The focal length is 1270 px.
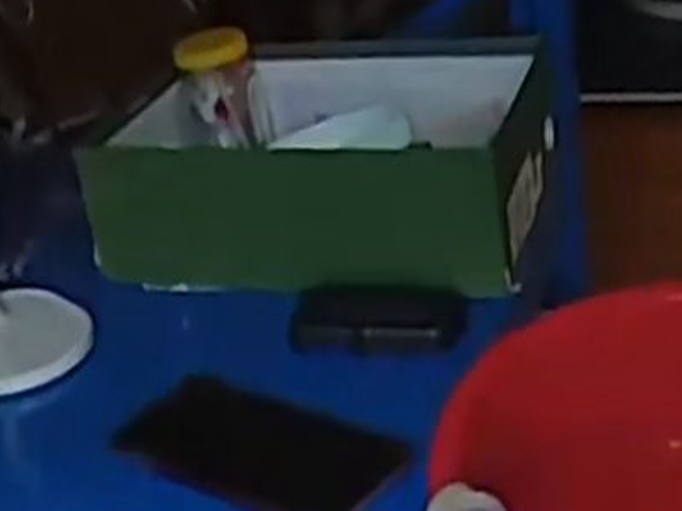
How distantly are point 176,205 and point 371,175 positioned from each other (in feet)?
0.45

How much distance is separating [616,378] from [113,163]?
363 mm

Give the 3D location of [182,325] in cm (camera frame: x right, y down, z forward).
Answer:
(-10.4, 4.6, 84.2)

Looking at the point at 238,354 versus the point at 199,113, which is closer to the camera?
the point at 238,354

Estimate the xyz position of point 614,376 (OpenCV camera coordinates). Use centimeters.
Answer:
(16.5, 7.3, 76.6)

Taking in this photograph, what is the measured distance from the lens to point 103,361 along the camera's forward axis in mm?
845

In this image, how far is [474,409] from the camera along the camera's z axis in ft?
2.41

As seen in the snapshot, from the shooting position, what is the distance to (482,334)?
2.561ft

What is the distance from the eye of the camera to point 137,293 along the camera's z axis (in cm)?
92.3

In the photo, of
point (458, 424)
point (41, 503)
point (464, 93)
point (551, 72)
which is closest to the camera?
point (458, 424)

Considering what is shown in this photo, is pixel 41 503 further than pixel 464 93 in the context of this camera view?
No

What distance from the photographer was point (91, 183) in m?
0.89

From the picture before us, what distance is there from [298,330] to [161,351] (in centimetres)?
8.9

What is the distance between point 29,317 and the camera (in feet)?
2.92

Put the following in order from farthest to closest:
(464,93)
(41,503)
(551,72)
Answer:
1. (464,93)
2. (551,72)
3. (41,503)

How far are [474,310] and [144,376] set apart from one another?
21.5 centimetres

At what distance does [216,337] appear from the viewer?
0.83 meters

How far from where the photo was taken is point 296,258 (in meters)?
0.94

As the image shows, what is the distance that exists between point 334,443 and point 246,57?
414 millimetres

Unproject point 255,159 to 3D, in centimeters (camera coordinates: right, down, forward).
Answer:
(-5.4, -6.1, 80.9)

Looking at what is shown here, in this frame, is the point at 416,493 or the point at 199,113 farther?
the point at 199,113

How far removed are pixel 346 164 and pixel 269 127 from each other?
0.971 ft

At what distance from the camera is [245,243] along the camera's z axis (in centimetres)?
91.2
